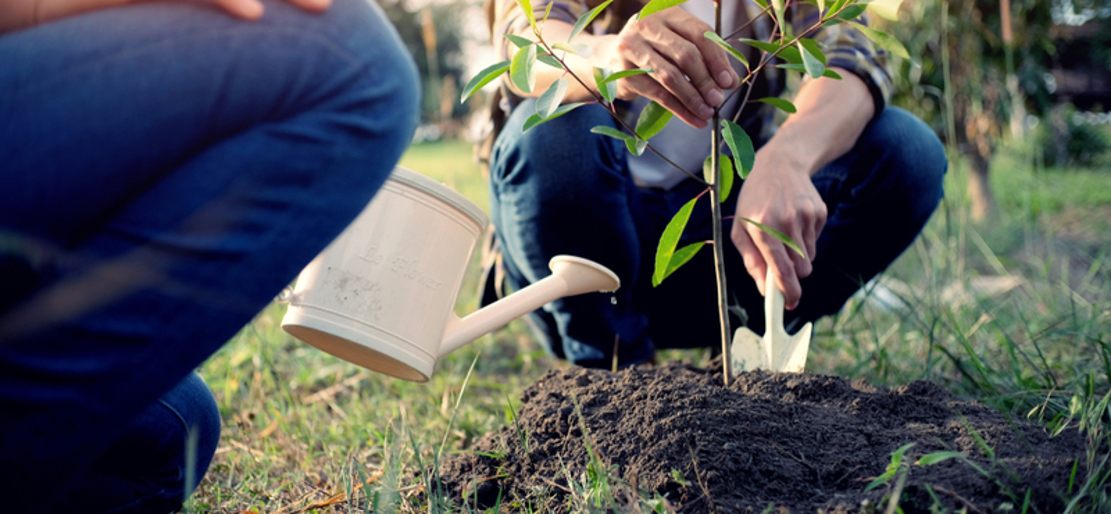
Input: the blue jeans at (632, 221) how wide
(in mm) Reply in plain English.
Output: The width across the blue jeans at (632, 221) works out to 340 millimetres.
Input: What depth would a depth sensor at the camera report for the watering can spout (mm)? Reply in plain English.
Output: The estimated depth of the watering can spout from the camera is 971 millimetres.
